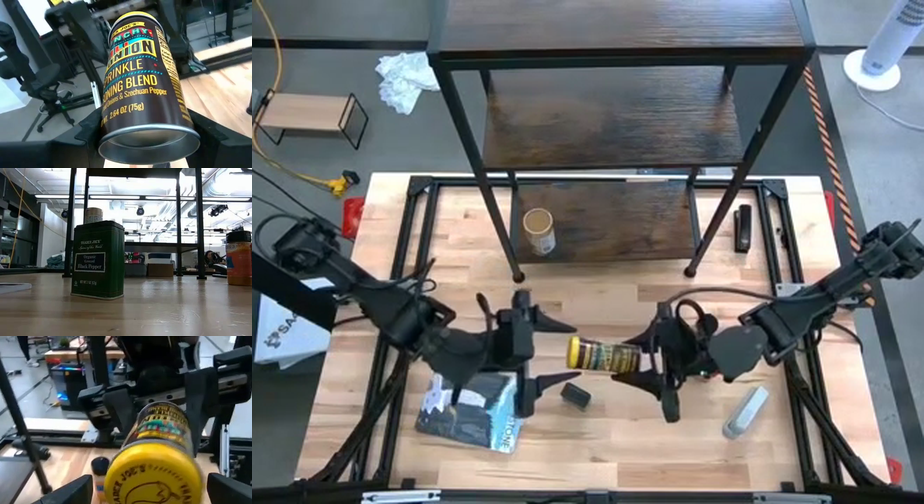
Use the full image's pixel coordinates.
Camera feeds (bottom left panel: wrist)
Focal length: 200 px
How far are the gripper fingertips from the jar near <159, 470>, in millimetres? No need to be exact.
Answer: about 31 mm
